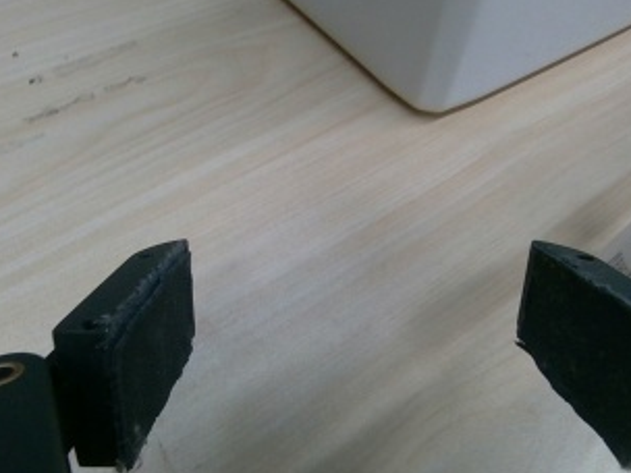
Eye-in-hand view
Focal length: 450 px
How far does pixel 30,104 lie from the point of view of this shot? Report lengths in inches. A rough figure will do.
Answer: Somewhere near 7 in.
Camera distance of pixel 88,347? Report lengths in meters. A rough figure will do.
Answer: Looks like 0.06 m.
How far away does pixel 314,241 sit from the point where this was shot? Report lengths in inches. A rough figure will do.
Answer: It's about 6 in away.
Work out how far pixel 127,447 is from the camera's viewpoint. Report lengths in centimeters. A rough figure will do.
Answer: Looks like 7 cm.
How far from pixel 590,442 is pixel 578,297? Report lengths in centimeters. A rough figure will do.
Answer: Straight line: 7 cm.
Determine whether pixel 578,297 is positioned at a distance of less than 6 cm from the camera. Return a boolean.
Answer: false
